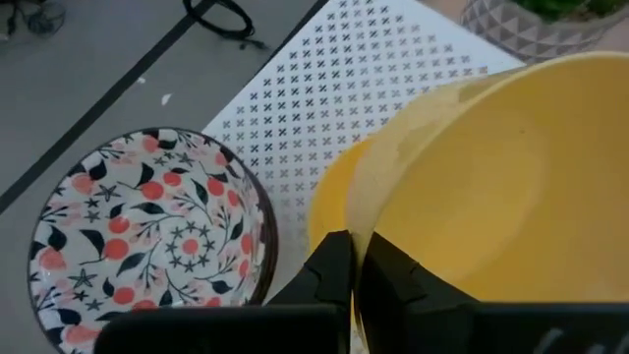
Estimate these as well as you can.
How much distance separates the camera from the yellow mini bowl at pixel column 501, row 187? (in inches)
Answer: 5.3
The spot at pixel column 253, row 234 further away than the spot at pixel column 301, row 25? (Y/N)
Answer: N
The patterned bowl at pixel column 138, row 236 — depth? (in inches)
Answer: 7.6
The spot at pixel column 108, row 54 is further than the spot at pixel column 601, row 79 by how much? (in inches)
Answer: 56.0
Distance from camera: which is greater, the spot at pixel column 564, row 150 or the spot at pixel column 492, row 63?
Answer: spot at pixel column 492, row 63
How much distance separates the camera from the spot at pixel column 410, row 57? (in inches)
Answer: 10.0
